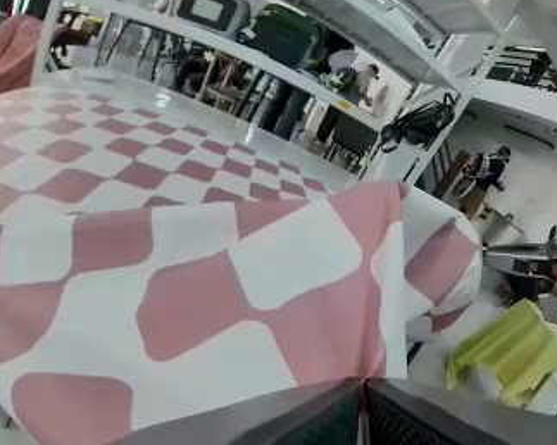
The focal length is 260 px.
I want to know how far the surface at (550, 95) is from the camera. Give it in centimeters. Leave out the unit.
228.5
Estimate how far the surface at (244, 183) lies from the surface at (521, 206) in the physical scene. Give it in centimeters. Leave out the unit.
494.4
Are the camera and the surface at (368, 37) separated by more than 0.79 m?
yes
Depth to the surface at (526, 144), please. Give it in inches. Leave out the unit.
128.3
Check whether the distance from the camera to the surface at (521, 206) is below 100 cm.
no
